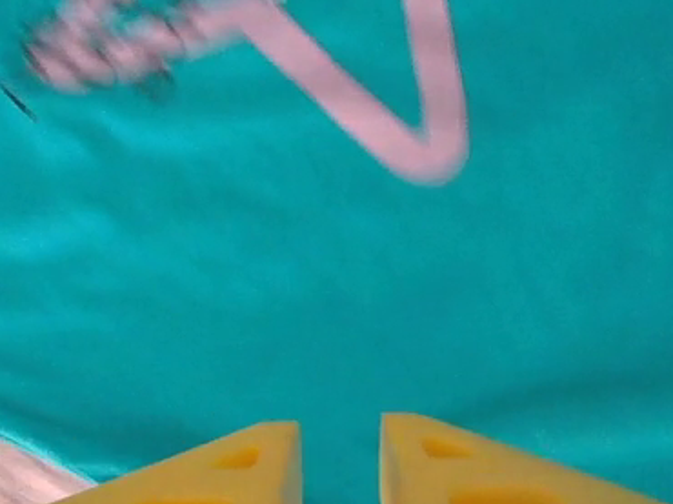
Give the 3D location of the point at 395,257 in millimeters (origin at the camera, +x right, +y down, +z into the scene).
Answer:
(16, 1, 198)

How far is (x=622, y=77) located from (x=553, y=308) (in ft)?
0.208

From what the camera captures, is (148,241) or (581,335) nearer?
(581,335)

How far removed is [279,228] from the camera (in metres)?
0.204

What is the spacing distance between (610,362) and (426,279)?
5.2 centimetres

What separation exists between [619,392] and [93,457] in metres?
0.153

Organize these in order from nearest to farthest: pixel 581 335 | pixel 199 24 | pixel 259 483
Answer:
pixel 259 483, pixel 581 335, pixel 199 24

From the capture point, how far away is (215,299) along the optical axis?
20.9 cm

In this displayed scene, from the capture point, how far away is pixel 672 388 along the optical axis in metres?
0.184

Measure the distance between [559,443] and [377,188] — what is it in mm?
83

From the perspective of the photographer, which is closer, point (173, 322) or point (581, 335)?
point (581, 335)

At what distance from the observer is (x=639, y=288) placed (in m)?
0.184

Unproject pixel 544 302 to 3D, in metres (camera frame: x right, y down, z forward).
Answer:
(0.055, 0.013, 0.190)

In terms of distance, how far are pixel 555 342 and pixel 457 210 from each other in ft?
0.142

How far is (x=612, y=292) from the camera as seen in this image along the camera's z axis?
18.6 centimetres

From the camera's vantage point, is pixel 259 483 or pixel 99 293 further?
pixel 99 293

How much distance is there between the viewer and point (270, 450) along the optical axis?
83 millimetres

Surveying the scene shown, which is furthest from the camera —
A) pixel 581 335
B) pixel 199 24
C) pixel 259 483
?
pixel 199 24

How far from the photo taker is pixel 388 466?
8.3 centimetres

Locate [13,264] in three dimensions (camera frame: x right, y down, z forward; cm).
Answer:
(-10.2, 0.4, 22.5)

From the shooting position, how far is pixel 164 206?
0.212m

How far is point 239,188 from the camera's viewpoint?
206 mm

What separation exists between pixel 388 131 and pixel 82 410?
0.126 meters
